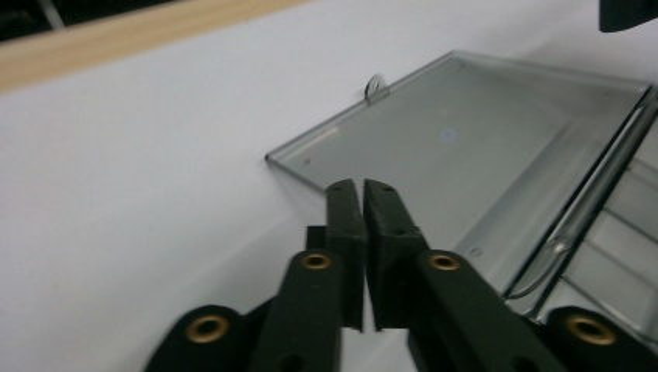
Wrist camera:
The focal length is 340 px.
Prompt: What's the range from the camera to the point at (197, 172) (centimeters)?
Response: 17.1 centimeters.

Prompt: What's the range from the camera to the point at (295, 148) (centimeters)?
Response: 18.8 centimeters.

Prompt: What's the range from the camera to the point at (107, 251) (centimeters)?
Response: 14.1 centimeters.

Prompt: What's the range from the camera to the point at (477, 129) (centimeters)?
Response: 21.4 centimeters.

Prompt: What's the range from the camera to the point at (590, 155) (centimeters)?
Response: 21.0 centimeters.

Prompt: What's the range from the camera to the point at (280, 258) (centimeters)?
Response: 14.7 centimeters.

